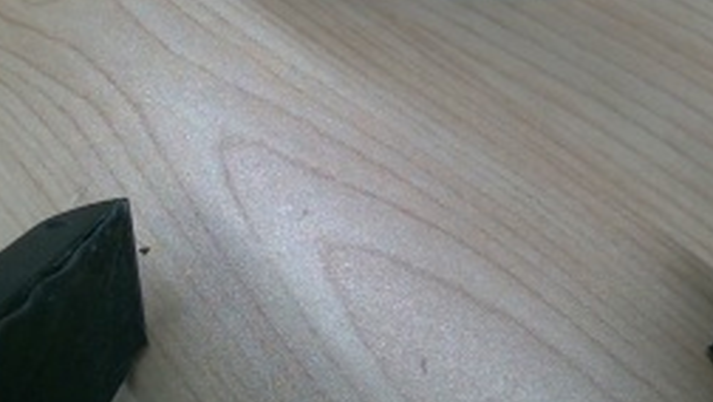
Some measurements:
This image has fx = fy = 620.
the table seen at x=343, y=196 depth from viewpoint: 0.107 metres.
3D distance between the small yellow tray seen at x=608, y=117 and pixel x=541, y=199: No small yellow tray in this image.
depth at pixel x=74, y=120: 0.116 metres.
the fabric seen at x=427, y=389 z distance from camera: Not in frame.
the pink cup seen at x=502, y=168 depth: Pink cup not visible.
